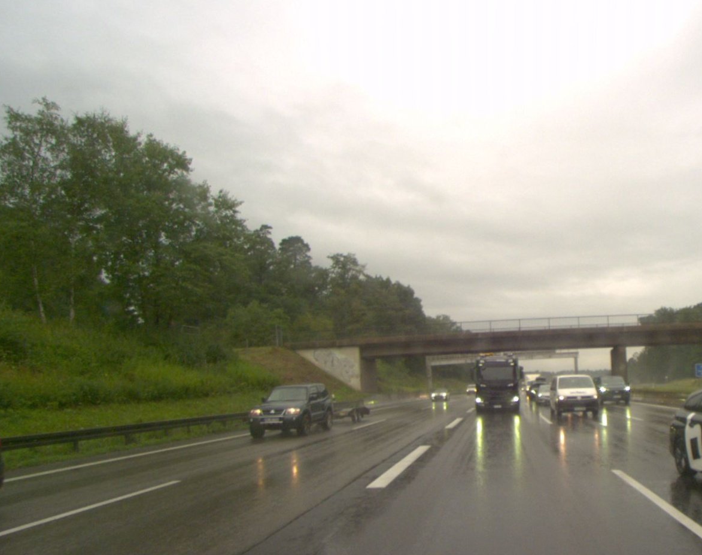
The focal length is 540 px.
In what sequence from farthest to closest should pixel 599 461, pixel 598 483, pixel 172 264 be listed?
pixel 172 264, pixel 599 461, pixel 598 483

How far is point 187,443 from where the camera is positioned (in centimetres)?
2028

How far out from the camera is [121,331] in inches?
1301

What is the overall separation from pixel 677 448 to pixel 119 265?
31081 millimetres

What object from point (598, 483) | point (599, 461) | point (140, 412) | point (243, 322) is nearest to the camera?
point (598, 483)

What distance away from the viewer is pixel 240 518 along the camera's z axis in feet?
24.5

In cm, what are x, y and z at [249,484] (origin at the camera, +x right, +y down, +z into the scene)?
(-172, 369, 1002)

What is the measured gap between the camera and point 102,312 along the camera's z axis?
35.1 meters

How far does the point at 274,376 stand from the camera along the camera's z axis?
35.7m

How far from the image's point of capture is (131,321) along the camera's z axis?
3446cm

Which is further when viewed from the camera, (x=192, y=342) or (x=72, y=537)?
(x=192, y=342)

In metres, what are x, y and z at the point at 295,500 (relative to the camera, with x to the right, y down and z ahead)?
(-0.80, 3.34, 8.22)

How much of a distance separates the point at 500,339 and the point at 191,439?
3356 cm

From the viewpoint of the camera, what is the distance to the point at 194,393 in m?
27.6

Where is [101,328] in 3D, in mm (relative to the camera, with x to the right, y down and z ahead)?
(-12060, 2963, 32285)

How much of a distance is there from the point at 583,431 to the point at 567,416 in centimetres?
267

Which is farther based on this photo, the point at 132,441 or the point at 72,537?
the point at 132,441

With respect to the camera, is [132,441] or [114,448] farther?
[132,441]

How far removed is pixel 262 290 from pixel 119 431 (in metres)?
66.7

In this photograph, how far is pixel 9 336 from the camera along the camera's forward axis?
22535 millimetres

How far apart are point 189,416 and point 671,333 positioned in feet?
132

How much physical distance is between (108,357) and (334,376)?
79.1ft

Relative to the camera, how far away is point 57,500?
384 inches
